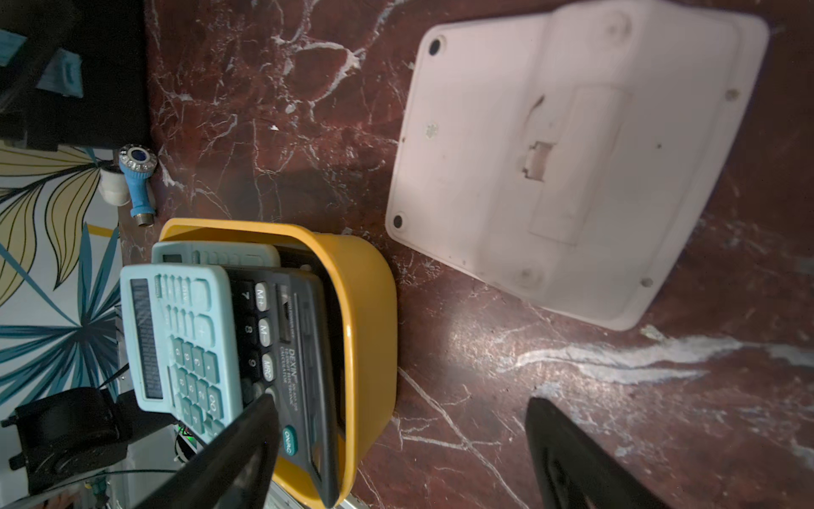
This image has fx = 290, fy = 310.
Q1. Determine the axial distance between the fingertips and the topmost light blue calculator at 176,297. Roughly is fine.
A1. 10 cm

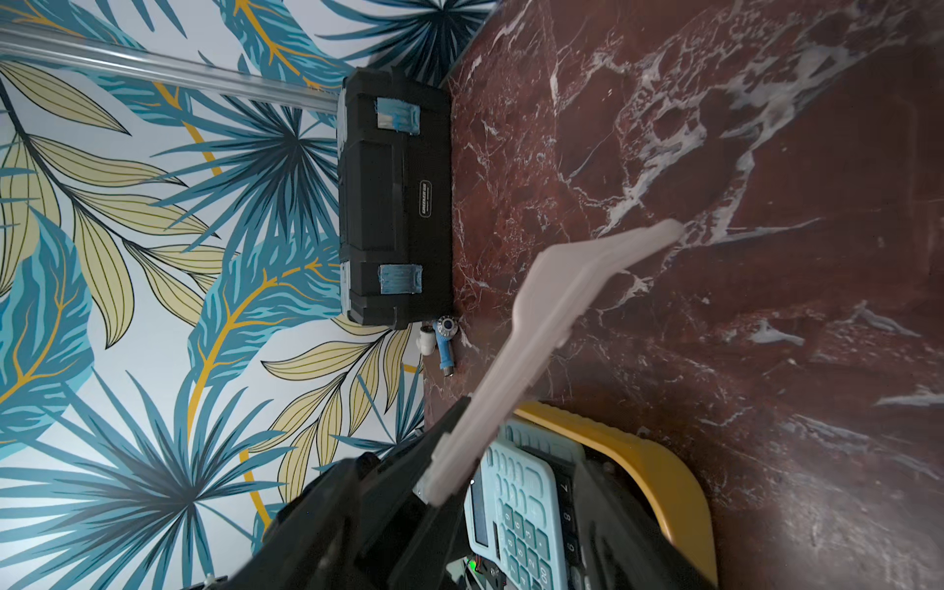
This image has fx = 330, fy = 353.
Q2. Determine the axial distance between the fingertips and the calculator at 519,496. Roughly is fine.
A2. 13 cm

